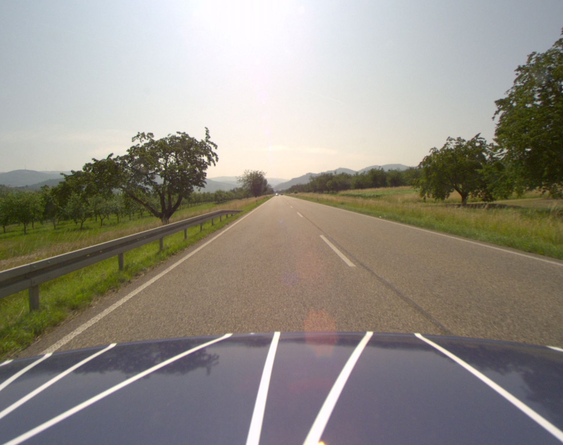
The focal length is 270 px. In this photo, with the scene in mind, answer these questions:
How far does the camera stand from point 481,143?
92.7ft

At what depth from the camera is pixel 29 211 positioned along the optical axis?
27617 millimetres

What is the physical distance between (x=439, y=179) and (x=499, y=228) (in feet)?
75.2

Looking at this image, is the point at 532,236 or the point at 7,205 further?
the point at 7,205

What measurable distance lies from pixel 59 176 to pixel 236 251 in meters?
15.7

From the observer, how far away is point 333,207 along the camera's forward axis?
26365mm

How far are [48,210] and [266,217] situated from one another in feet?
92.0

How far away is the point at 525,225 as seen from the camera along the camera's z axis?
31.4 ft

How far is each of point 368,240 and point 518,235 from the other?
16.2 ft

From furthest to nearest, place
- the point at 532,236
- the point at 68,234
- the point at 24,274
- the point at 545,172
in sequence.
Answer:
1. the point at 68,234
2. the point at 545,172
3. the point at 532,236
4. the point at 24,274

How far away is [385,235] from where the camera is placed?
9.86 m

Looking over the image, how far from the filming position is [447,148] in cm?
2928

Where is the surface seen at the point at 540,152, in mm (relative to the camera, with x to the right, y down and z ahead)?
(17725, -4808, 18678)

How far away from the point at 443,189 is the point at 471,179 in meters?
3.09

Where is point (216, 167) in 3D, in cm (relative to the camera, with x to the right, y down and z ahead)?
(-514, -435, 2099)

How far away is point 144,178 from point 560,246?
56.9 feet

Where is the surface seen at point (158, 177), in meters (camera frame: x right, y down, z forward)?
(-8.55, -3.16, 18.60)

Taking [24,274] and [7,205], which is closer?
[24,274]

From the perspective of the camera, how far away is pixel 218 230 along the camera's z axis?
1264cm

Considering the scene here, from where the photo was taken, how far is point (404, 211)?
17366 mm

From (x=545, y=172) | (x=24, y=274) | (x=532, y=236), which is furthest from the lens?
(x=545, y=172)

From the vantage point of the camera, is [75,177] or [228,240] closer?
[228,240]

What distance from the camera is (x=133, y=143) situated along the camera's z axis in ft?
61.5
